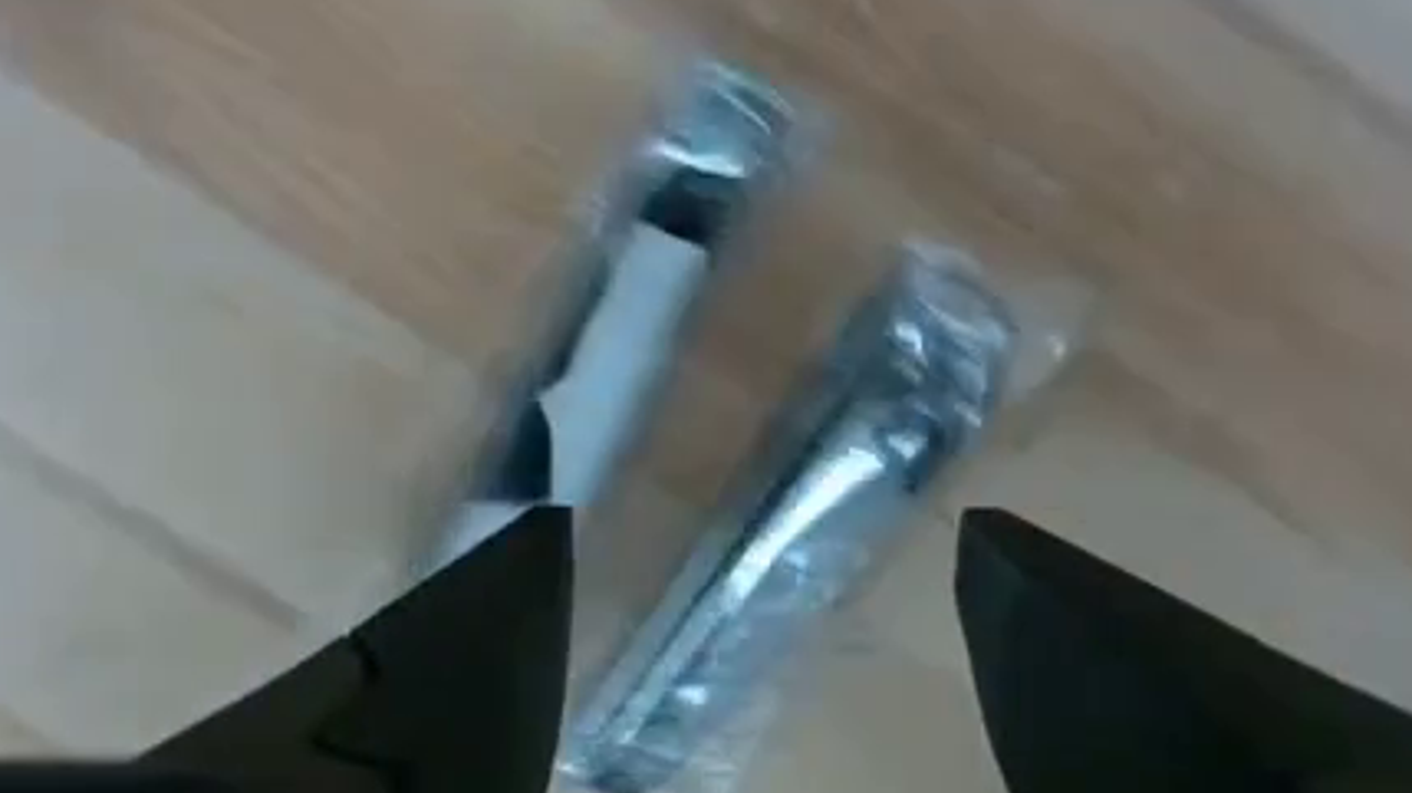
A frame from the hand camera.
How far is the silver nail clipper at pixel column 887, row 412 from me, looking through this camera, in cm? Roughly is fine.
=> I'd say 11cm.
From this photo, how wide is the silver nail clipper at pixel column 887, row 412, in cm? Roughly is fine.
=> About 2cm, judging by the image.
